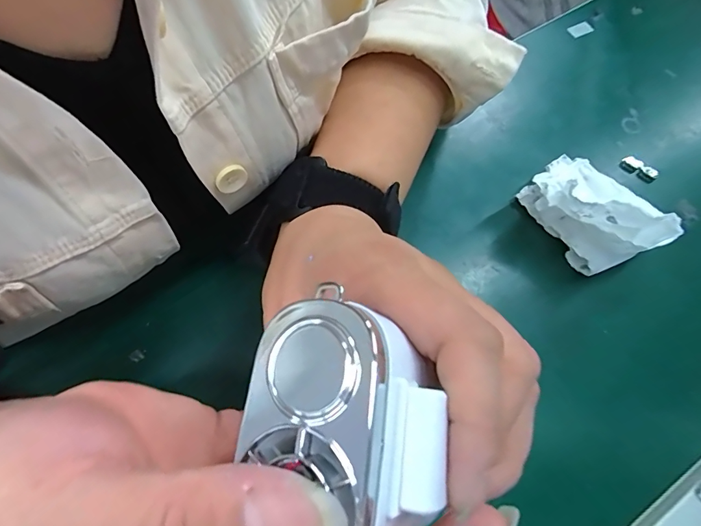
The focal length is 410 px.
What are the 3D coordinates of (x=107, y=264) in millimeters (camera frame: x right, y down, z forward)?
(-105, 1, 170)

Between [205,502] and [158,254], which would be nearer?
[205,502]

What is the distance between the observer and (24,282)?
0.148 metres

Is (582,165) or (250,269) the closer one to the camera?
(250,269)

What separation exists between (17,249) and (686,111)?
0.441m

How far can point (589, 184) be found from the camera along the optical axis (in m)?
0.286

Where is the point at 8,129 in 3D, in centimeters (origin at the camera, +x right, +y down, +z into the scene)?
(-11.1, -4.3, 12.6)

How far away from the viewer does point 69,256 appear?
154mm

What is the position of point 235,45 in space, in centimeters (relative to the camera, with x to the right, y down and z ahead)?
(-4.5, -8.3, 15.5)

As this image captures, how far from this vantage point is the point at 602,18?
0.366m

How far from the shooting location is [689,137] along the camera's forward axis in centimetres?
33.1

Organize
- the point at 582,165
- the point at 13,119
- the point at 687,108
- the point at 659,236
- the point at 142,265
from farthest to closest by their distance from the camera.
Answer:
the point at 687,108
the point at 582,165
the point at 659,236
the point at 142,265
the point at 13,119

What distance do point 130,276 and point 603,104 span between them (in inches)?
14.33

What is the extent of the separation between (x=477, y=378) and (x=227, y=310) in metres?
0.186

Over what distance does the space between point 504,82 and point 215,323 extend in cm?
22.1

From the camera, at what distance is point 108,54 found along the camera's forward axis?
0.478ft

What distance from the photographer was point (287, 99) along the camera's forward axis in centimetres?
18.0

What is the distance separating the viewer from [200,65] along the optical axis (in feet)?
0.505

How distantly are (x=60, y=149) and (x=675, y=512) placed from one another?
1.131 feet

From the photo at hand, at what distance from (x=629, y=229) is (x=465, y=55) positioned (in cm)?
13.3

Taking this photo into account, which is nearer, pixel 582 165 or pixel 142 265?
pixel 142 265

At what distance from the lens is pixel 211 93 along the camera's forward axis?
159 millimetres

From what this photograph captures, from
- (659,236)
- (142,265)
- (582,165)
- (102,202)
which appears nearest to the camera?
(102,202)
